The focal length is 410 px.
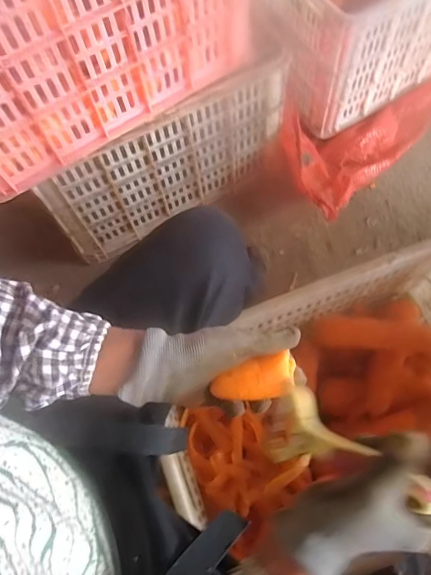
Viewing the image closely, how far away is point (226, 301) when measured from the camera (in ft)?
1.430

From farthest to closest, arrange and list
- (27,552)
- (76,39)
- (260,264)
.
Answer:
(260,264), (76,39), (27,552)

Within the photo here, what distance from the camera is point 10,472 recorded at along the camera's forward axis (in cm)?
25.4

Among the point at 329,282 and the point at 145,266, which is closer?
the point at 145,266

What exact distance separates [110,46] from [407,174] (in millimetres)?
660

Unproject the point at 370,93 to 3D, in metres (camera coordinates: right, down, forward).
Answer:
(0.334, -0.402, 0.902)

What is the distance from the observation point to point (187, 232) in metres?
0.419

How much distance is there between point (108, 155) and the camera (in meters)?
0.687

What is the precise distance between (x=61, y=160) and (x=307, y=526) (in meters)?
0.586

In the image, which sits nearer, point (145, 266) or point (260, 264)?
point (145, 266)

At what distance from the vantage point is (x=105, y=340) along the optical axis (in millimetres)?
329

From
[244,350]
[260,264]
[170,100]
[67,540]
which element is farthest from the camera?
[260,264]

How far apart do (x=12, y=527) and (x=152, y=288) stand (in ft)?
0.783

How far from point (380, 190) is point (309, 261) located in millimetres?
237

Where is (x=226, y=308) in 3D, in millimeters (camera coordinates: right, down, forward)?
(14, 27, 442)

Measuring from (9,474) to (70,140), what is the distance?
1.635ft

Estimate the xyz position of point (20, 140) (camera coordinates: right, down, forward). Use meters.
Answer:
(-0.254, -0.186, 0.577)

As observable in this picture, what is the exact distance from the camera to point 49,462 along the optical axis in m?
0.290

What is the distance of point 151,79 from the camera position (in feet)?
2.035

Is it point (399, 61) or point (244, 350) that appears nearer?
point (244, 350)

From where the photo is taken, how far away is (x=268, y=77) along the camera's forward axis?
27.72 inches

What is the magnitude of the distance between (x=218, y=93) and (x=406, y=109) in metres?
0.492

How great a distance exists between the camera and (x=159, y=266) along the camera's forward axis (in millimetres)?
416
